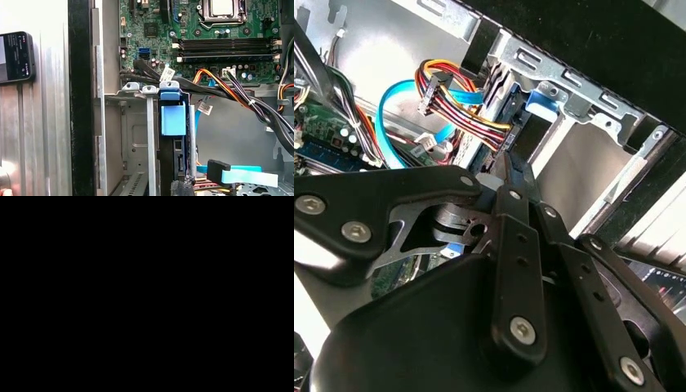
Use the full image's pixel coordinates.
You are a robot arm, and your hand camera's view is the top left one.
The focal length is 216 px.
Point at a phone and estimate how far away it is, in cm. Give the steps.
Position in the image: (11, 57)
Edges: (9, 32), (15, 81)
Span in pixels = sqrt((15 - 9)^2 + (81 - 32)^2) = 49 px
True span ≈ 7.8 cm
Distance = focal length * true span / span in pixels = 216 * 7.8 / 49 = 34.4 cm
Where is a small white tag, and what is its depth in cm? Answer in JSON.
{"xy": [167, 73], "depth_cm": 25.7}
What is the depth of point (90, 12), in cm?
17.6
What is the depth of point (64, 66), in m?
0.349
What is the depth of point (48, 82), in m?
0.350
